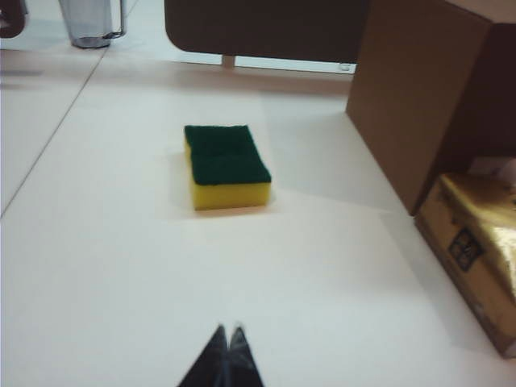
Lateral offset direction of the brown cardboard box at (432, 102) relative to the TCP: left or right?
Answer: Right
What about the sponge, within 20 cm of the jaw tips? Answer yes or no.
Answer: No
